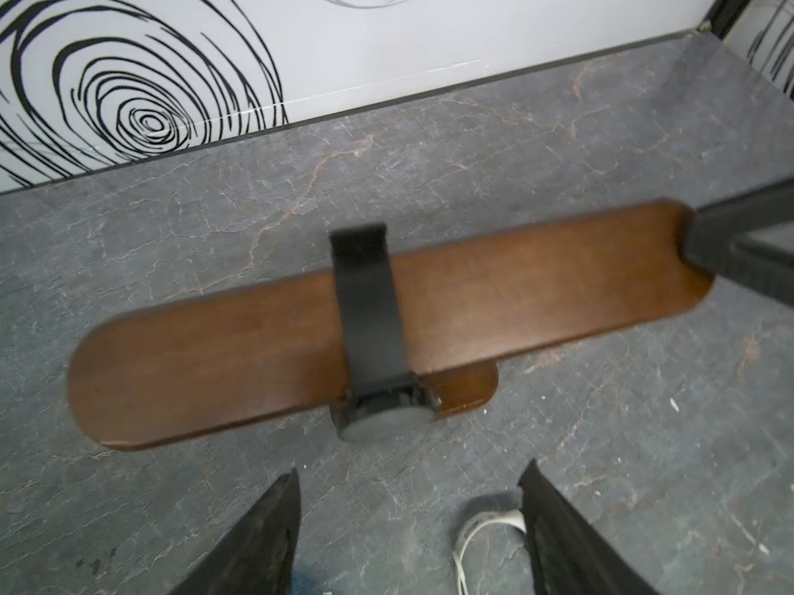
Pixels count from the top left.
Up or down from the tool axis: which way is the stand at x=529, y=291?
up
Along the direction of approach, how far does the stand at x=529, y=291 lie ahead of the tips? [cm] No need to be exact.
5 cm
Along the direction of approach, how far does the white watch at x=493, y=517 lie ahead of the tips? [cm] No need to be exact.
7 cm
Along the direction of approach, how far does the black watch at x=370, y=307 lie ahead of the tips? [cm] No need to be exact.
4 cm
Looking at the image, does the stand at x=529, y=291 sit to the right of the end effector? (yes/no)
yes
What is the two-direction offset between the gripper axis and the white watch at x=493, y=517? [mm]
right 54 mm / down 125 mm
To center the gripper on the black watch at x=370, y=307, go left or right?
left
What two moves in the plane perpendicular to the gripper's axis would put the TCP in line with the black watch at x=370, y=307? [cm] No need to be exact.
left 1 cm / up 3 cm
